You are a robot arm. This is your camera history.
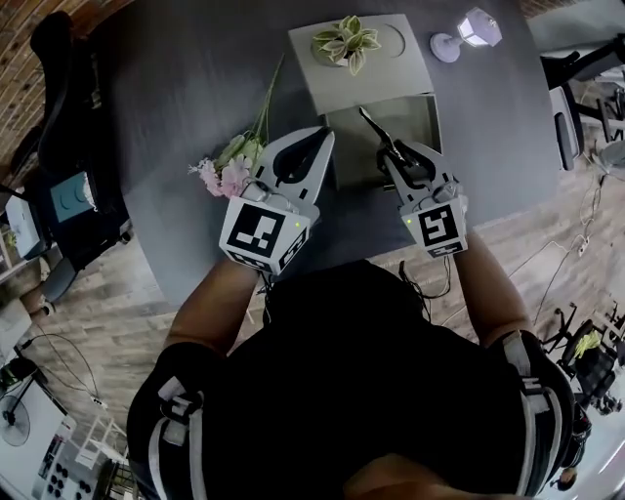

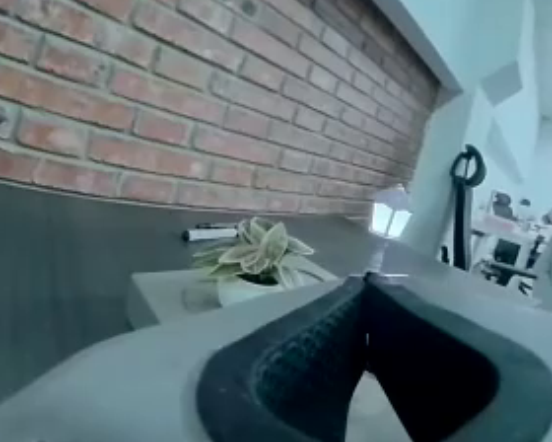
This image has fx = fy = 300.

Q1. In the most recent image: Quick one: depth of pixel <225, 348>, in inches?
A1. 3 in.

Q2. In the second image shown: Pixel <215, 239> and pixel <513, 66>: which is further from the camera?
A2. Pixel <513, 66>.

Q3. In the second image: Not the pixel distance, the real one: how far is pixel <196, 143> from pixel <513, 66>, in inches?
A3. 54 in.

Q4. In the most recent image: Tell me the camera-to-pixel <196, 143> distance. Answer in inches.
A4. 24 in.

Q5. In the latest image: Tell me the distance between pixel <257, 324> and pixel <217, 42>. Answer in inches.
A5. 23 in.

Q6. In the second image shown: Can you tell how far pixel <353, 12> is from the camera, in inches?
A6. 27 in.

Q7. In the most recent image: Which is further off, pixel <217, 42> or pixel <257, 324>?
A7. Pixel <217, 42>.

